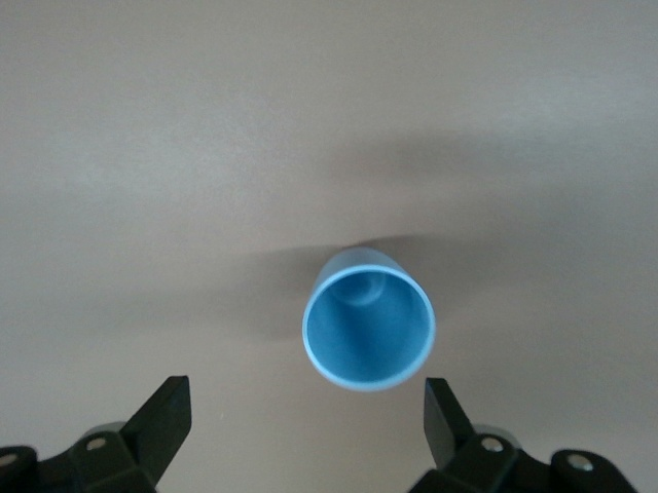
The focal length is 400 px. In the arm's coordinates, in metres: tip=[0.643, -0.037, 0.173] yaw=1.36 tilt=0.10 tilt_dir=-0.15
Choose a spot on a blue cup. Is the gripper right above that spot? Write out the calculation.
Blue cup: at (368, 323)
Spot straight below the gripper: (313, 341)
Error right in the picture ≈ 0.037 m
Error up in the picture ≈ -0.017 m (measured parallel to the ground, though from here the point appears above the landing spot)
Picture right, in the arm's axes = (cos(yaw), sin(yaw)) = (cos(1.36), sin(1.36)) = (0.209, 0.978)
Picture up, in the arm's axes = (-sin(yaw), cos(yaw)) = (-0.978, 0.209)
Move = error right × picture right + error up × picture up = 0.037 × (0.209, 0.978) + (-0.017) × (-0.978, 0.209) = (0.024, 0.033) m
New position = tip + move = (0.643, -0.037) + (0.024, 0.033) = (0.667, -0.004) m
Length of the move = √(0.024² + 0.033²) = 0.041 m
Lined up (within 0.02 m)? 0.041 ≥ 0.02, so no
